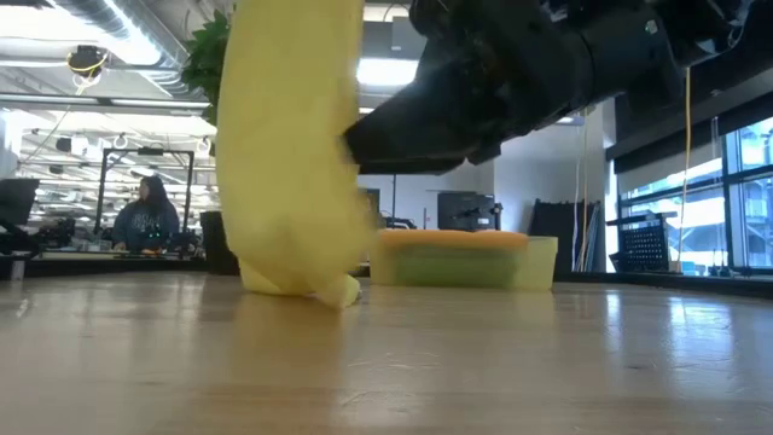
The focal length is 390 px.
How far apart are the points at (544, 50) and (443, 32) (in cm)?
11.2
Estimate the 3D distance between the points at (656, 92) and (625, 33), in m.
0.05
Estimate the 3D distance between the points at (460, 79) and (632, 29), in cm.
11.5
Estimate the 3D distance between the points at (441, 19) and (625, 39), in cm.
10.4
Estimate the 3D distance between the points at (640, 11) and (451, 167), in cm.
14.5
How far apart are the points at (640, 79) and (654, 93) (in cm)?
1.8
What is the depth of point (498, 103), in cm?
19.0
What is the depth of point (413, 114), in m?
0.21
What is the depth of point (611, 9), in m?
0.23
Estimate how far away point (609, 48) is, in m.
0.22
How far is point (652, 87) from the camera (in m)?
0.25
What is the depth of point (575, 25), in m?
0.22
